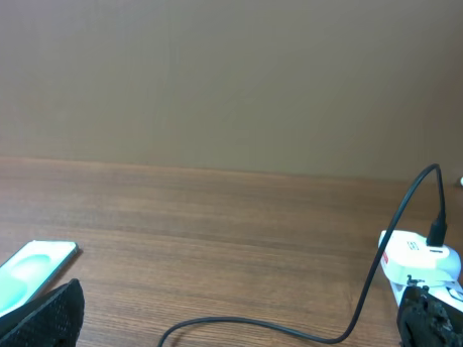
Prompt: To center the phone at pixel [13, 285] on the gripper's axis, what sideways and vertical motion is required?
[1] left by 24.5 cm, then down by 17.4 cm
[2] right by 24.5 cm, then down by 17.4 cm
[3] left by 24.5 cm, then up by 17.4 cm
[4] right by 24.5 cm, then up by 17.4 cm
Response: 1

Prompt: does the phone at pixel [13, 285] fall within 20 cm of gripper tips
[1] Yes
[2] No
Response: 2

